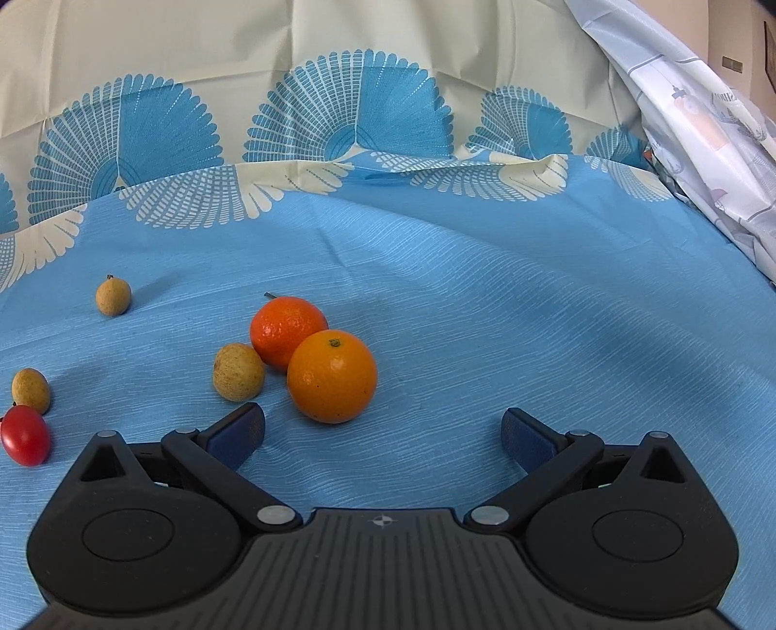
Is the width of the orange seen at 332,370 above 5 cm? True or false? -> false
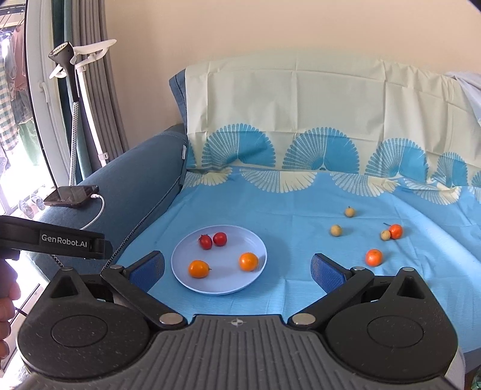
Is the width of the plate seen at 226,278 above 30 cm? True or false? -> false
